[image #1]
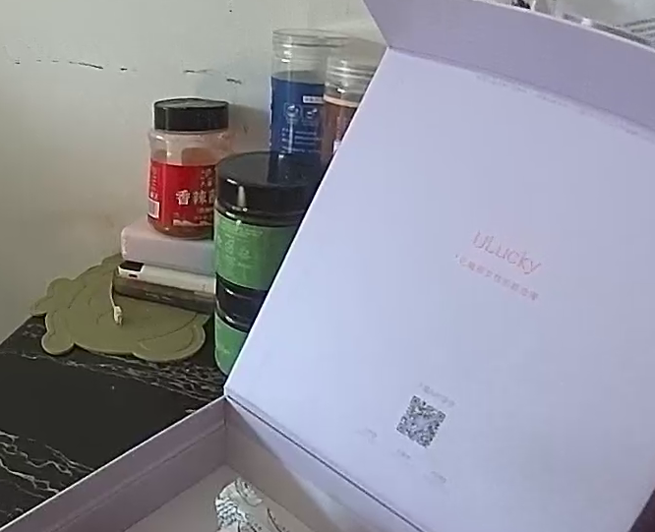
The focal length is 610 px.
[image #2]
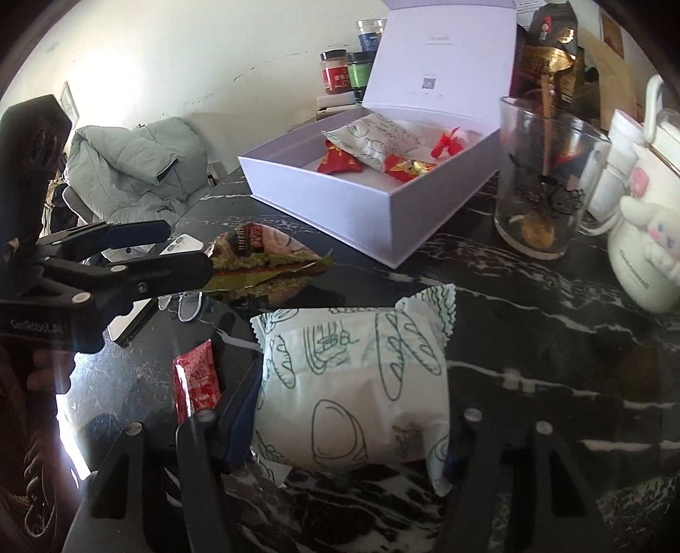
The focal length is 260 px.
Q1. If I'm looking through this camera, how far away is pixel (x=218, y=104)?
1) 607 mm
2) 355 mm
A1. 1)

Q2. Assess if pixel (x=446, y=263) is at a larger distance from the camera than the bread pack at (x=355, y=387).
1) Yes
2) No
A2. 1)

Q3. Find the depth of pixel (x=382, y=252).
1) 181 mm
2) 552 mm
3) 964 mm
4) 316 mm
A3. 1)

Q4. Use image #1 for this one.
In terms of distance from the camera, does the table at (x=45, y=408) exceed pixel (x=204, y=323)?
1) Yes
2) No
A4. 2)

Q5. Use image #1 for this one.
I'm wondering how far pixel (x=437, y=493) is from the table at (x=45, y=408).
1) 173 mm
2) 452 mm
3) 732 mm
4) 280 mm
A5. 4)

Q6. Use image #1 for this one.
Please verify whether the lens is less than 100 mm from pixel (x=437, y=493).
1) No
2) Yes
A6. 1)

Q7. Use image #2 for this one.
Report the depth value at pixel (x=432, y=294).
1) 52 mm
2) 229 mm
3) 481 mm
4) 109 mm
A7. 4)

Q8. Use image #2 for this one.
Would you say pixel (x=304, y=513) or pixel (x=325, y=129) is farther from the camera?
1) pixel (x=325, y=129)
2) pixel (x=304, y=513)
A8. 1)

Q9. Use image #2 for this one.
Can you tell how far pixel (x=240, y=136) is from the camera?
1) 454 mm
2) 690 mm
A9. 2)

